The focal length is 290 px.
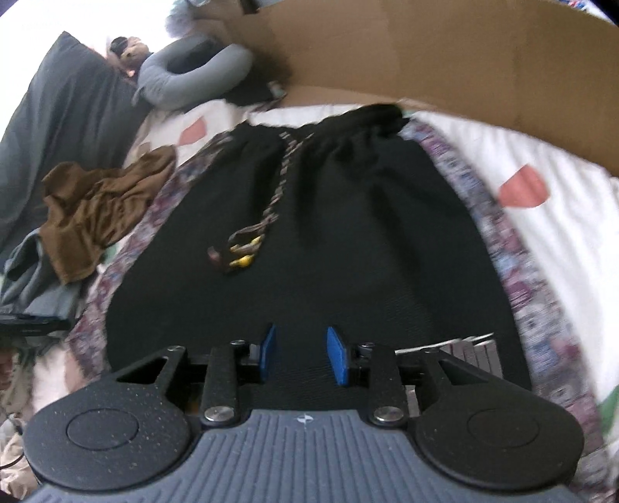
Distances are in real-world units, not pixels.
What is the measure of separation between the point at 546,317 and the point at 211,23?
2.744 ft

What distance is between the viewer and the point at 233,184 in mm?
362

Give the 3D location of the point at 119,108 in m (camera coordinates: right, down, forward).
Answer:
(-0.456, -0.369, 0.512)

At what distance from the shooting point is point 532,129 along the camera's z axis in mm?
269

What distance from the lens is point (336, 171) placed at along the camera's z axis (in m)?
0.31

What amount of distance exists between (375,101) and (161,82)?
457 millimetres

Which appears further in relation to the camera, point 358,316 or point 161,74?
point 161,74

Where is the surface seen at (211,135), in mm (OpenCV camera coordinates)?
(-184, -238, 484)

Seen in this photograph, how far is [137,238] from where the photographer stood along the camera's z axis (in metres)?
0.43

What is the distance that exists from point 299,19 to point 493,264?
0.54 metres

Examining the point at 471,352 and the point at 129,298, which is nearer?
the point at 471,352

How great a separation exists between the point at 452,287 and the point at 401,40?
368 mm

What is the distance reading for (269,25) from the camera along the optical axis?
18.15 inches

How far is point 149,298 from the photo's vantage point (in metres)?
0.34

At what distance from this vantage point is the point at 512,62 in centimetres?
21.5

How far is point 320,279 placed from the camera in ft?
0.86

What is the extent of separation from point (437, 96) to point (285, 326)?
0.40m

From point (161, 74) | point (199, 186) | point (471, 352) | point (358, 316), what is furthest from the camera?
point (161, 74)

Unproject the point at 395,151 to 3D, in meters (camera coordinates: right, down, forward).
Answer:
(0.097, -0.123, 0.294)

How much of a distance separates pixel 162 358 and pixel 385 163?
288 mm

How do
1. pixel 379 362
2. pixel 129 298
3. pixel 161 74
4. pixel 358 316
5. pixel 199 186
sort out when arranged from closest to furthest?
pixel 379 362
pixel 358 316
pixel 129 298
pixel 199 186
pixel 161 74

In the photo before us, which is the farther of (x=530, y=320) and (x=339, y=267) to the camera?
(x=339, y=267)

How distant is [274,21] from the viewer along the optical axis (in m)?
0.44
